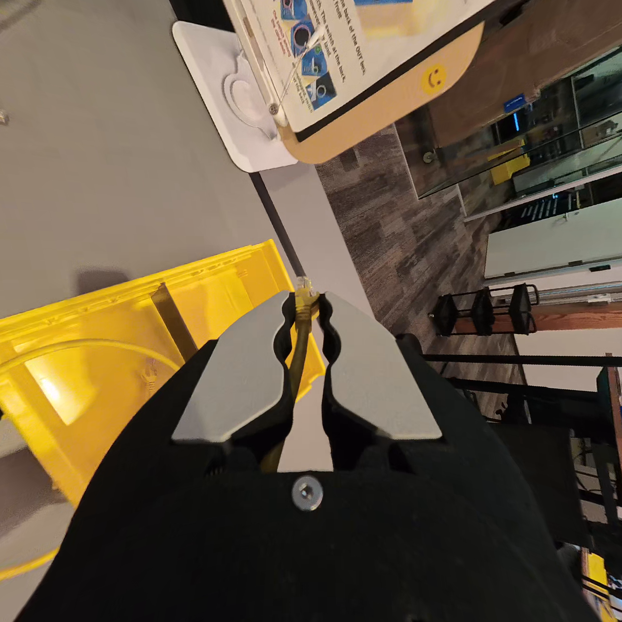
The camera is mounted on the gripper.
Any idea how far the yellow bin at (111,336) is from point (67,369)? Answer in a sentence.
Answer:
The estimated distance from point (67,369) to the yellow bin at (111,336) is 0.049 metres.
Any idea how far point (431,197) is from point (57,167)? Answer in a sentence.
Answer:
The estimated distance from point (57,167) to point (431,197) is 3.147 metres.
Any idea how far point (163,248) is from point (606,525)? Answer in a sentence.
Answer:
The estimated distance from point (606,525) to point (163,248) is 3.046 metres.
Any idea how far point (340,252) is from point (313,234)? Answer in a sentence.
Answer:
The estimated distance from point (313,234) to point (340,252) is 0.088 metres.
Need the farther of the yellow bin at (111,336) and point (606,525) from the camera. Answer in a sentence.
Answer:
Between the yellow bin at (111,336) and point (606,525), the one lying at greater depth is point (606,525).
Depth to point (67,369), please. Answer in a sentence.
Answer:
In camera coordinates, point (67,369) has a depth of 0.279 metres.
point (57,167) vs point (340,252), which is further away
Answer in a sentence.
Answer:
Of point (57,167) and point (340,252), the more remote from the camera is point (340,252).
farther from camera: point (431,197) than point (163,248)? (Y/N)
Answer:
Y.
